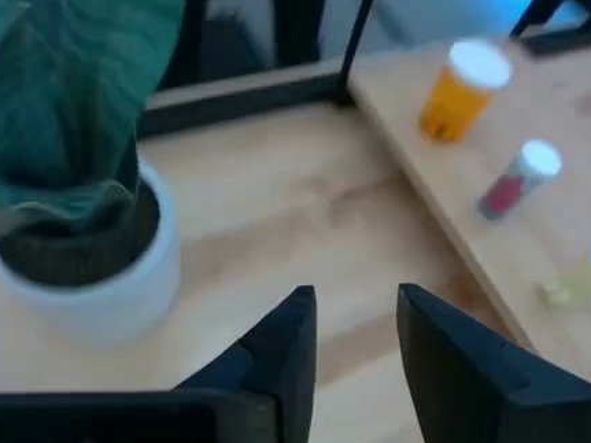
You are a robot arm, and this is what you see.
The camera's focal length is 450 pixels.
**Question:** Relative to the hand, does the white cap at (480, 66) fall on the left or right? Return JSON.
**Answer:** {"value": "right"}

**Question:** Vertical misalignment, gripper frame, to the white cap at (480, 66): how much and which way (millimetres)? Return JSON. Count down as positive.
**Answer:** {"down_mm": -56}

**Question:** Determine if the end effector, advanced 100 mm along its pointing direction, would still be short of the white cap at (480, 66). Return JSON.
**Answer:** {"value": true}

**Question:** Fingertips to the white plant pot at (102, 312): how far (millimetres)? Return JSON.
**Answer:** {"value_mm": 169}

